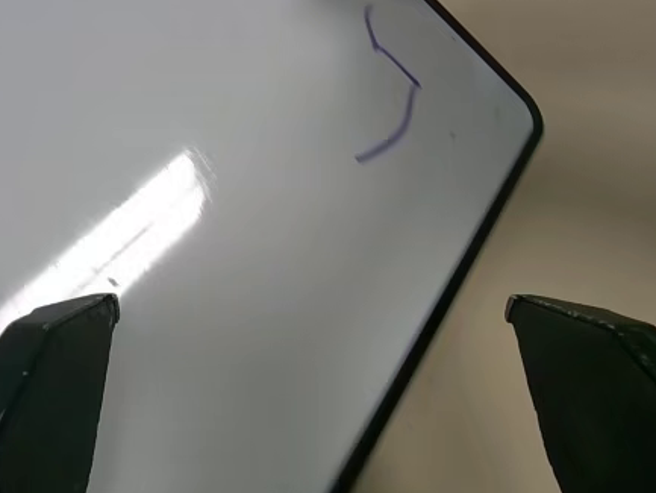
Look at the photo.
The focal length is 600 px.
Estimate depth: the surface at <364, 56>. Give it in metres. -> 0.188 m
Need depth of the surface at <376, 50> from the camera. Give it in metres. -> 0.191 m
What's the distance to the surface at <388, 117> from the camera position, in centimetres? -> 18.5 cm
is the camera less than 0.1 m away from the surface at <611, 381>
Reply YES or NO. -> YES
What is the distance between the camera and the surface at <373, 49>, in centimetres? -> 19.0 cm
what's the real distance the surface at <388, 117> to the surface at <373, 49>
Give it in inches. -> 0.9 in
